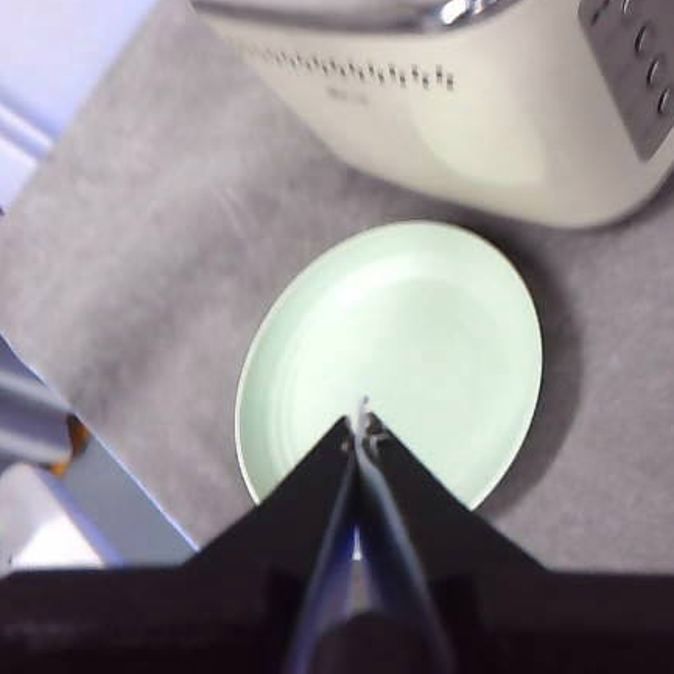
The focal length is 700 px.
[request] Turning the image 90 degrees clockwise, in which half would the toaster at <472, 67> land, bottom or top?
[reply] Bottom
[request] Suppose a camera move to centre the plate at <441, 316> is too large. Which side of centre will the plate at <441, 316> end up on, right or left?
[reply] Left
